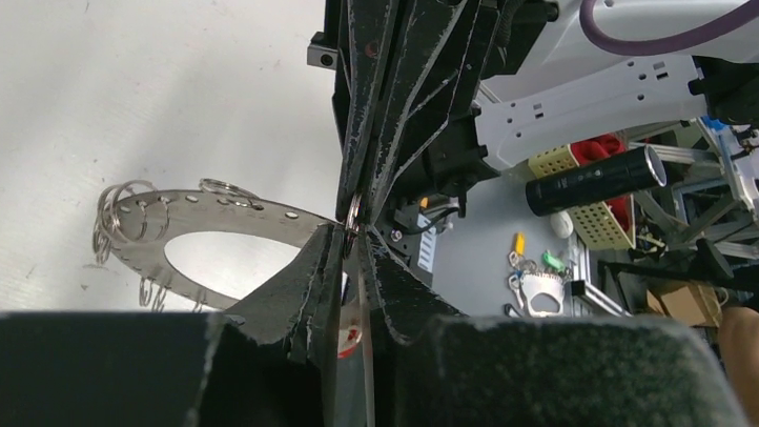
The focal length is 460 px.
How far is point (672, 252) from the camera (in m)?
3.234
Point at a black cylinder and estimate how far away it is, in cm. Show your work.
Pixel: (624, 174)
Endpoints: (591, 164), (600, 201)
Size in the image = √((600 - 591)² + (201 - 164)²) = 38 px
True size ≈ 6.3 cm
Distance = focal length × true size / size in the image = 460 × 6.3 / 38 = 76.3 cm
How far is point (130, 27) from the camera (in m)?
0.423
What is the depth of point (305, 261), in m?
0.108
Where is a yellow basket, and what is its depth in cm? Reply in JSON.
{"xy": [597, 226], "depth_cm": 90.2}
